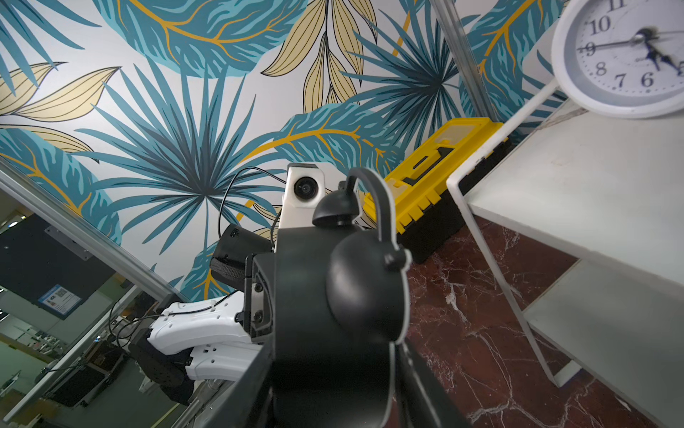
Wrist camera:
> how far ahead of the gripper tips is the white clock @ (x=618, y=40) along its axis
The white clock @ (x=618, y=40) is 0.103 m ahead.
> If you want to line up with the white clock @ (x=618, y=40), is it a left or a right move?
Right for the white clock @ (x=618, y=40).
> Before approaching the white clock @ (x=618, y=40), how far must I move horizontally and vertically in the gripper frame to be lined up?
Move 0.161 m to the right and 0.108 m up.
